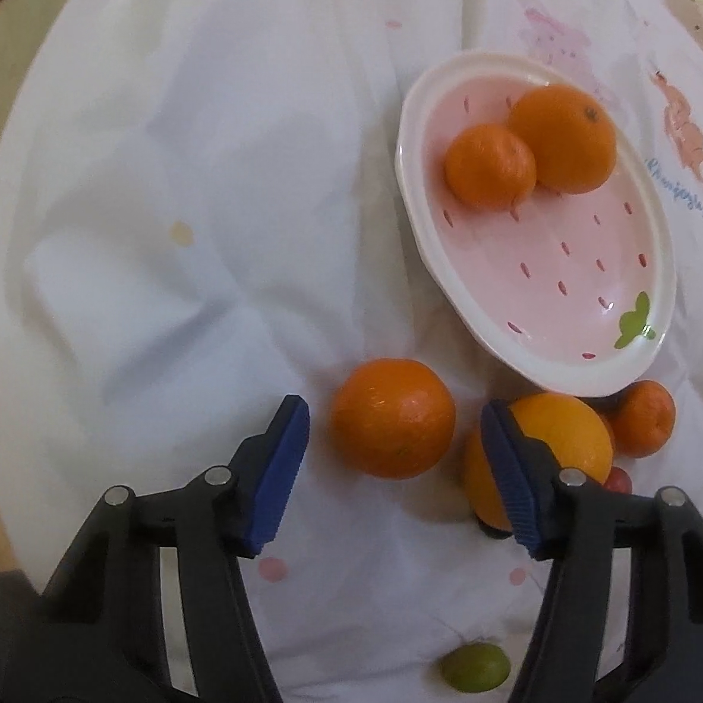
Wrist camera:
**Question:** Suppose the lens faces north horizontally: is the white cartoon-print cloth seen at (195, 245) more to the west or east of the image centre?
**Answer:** West

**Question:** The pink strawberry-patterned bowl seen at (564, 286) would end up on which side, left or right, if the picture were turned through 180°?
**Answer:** Left

